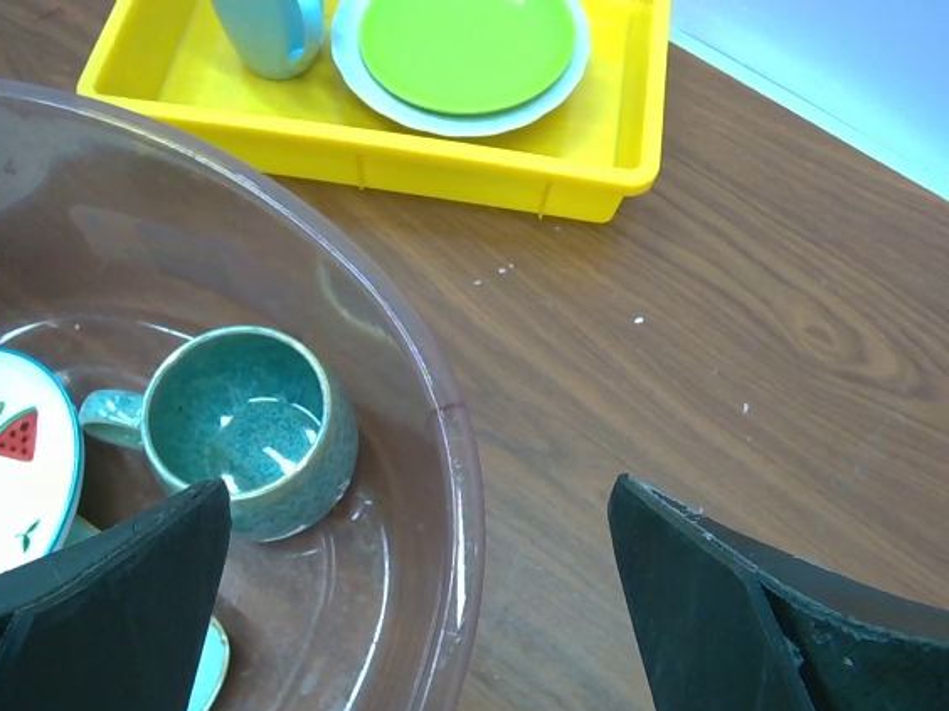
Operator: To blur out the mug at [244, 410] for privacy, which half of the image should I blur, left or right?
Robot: left
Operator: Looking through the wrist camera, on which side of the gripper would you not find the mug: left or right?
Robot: right
